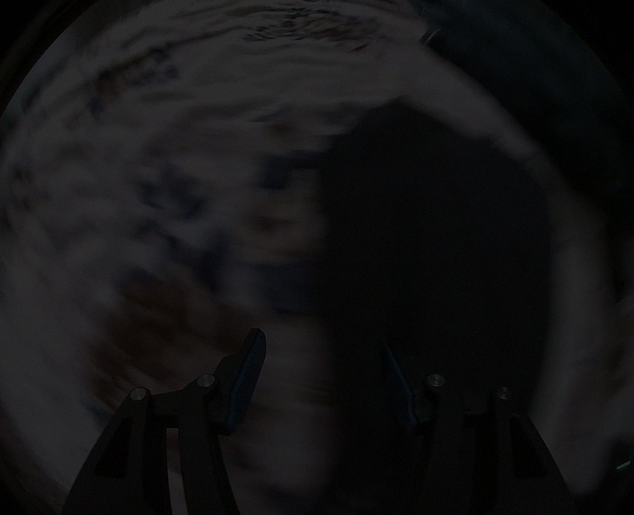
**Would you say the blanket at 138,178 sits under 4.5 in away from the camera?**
no

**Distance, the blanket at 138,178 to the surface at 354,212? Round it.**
7 in

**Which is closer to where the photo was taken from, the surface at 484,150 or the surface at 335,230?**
the surface at 335,230

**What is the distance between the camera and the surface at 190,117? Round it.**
7 in

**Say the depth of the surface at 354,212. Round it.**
7 in

